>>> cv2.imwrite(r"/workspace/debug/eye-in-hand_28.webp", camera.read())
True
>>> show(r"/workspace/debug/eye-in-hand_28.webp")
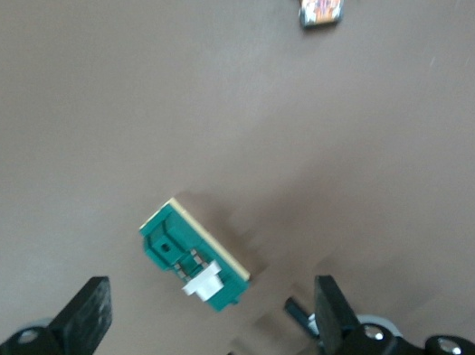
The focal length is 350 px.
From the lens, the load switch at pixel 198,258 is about 33.7 cm away.
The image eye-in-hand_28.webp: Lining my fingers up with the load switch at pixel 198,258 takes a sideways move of 2.3 cm to the left.
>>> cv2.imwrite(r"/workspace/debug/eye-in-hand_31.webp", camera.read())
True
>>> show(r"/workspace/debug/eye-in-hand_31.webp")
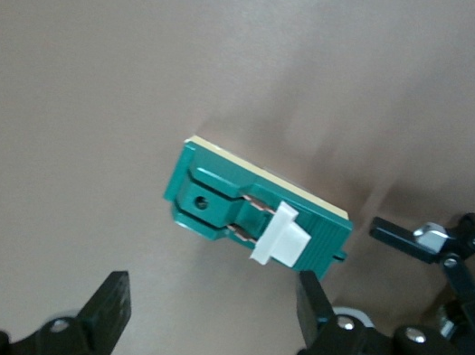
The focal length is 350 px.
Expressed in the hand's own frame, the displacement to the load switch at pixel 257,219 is 2.5 cm to the right, 1.7 cm up and 5.5 cm forward.
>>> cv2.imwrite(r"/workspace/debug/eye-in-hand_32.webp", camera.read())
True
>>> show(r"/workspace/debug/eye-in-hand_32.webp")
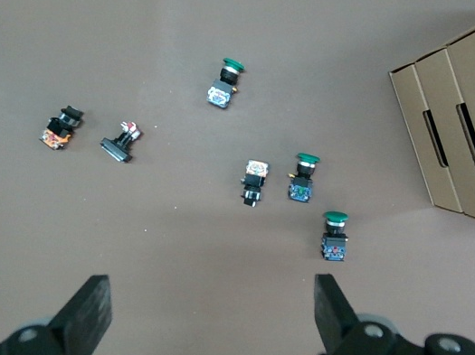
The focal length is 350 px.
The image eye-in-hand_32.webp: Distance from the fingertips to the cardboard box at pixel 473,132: 40.7 cm.
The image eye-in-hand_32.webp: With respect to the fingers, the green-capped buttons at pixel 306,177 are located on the right.
